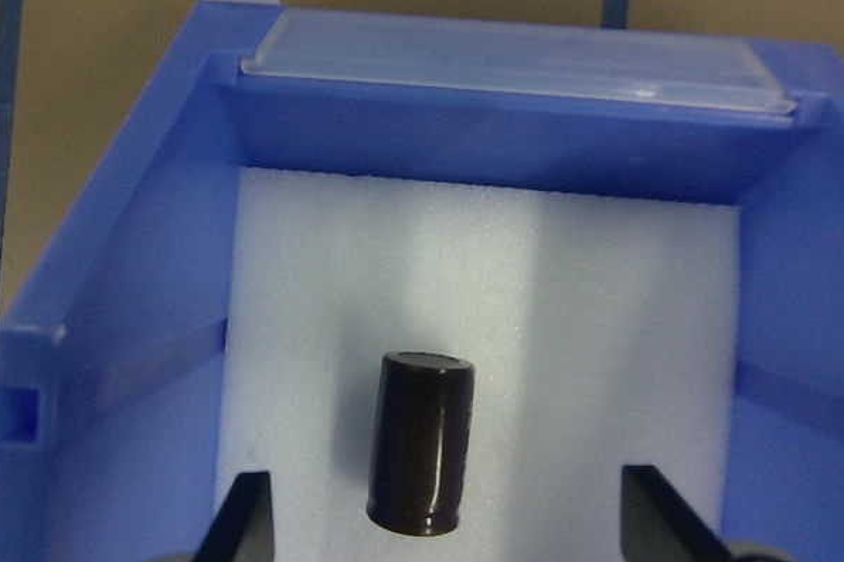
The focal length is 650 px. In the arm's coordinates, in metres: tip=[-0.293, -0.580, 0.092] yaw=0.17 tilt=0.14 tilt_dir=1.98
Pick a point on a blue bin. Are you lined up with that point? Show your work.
Blue bin: pixel (109, 334)
Where the gripper would land: (440, 454)
Gap right in the picture ≈ -0.075 m
Gap up in the picture ≈ 0.040 m
Picture right, in the arm's axes = (cos(yaw), sin(yaw)) = (cos(0.17), sin(0.17)) = (0.986, 0.169)
Picture up, in the arm's axes = (-sin(yaw), cos(yaw)) = (-0.169, 0.986)
Move = gap right · picture right + gap up · picture up = -0.075 · (0.986, 0.169) + 0.040 · (-0.169, 0.986) = (-0.081, 0.027) m
Goal = tip + move = (-0.293, -0.580) + (-0.081, 0.027) = (-0.374, -0.553) m
Length of the move = √((-0.081)² + 0.027²) = 0.085 m
Lined up (within 0.02 m)? 0.085 ≥ 0.02, so no
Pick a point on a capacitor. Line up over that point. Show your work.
Capacitor: pixel (424, 442)
Where the gripper would land: (440, 454)
Gap right in the picture ≈ -0.004 m
Gap up in the picture ≈ 0.004 m
Picture right, in the arm's axes = (cos(yaw), sin(yaw)) = (cos(0.17), sin(0.17)) = (0.986, 0.169)
Picture up, in the arm's axes = (-sin(yaw), cos(yaw)) = (-0.169, 0.986)
Move = gap right · picture right + gap up · picture up = -0.004 · (0.986, 0.169) + 0.004 · (-0.169, 0.986) = (-0.005, 0.003) m
Goal = tip + move = (-0.293, -0.580) + (-0.005, 0.003) = (-0.298, -0.577) m
Length of the move = √((-0.005)² + 0.003²) = 0.006 m
Lined up already (within 0.02 m)? 0.006 < 0.02, so yes
